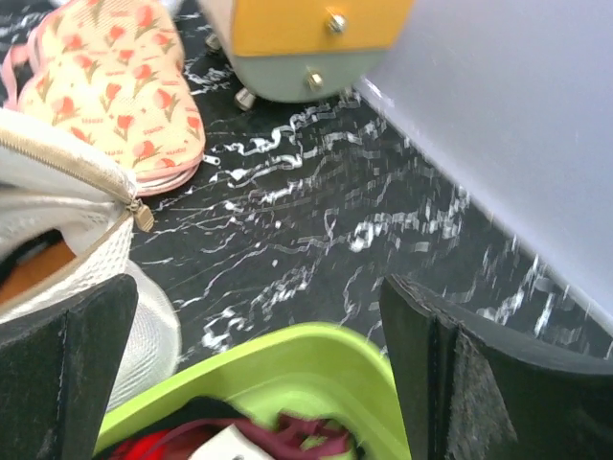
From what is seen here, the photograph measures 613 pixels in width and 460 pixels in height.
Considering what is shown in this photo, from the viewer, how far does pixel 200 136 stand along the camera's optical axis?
0.457 meters

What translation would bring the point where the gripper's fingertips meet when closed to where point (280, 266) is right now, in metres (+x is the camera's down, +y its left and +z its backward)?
(0.019, 0.010, -0.274)

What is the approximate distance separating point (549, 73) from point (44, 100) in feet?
1.779

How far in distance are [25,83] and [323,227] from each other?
38.5 cm

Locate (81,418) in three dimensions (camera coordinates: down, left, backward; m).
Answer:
(0.048, 0.057, -0.101)

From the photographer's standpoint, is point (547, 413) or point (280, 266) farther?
point (280, 266)

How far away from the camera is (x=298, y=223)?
18.13 inches

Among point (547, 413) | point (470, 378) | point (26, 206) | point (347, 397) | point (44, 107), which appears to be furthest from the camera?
point (44, 107)

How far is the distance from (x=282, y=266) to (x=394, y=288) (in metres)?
0.293

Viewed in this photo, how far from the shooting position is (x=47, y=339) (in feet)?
0.279

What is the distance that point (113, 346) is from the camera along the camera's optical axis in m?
0.121

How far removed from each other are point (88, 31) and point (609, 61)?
58.1 centimetres

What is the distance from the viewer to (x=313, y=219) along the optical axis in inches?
18.43

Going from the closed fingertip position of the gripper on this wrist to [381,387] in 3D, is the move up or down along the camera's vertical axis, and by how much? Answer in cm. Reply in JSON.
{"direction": "down", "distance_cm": 9.9}

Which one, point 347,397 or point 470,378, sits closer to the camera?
point 470,378

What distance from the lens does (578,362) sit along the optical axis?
67 mm

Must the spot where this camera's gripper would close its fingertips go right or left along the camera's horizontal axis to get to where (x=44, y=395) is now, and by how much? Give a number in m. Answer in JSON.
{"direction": "left", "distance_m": 0.038}

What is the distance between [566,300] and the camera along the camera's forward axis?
50.0cm

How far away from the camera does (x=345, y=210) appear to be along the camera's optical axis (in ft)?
1.606

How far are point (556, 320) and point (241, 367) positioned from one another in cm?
37.4

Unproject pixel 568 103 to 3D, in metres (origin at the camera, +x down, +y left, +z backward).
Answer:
(-0.135, -0.280, -0.462)

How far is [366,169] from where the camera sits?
1.768ft

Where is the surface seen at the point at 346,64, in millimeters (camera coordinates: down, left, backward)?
(-208, -49, -527)

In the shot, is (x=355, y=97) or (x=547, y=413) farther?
(x=355, y=97)

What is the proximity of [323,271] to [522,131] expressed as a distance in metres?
0.296

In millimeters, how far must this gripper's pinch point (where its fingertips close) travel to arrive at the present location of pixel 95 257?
99

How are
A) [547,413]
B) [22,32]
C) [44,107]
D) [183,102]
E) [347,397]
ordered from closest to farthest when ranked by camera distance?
1. [547,413]
2. [347,397]
3. [44,107]
4. [183,102]
5. [22,32]
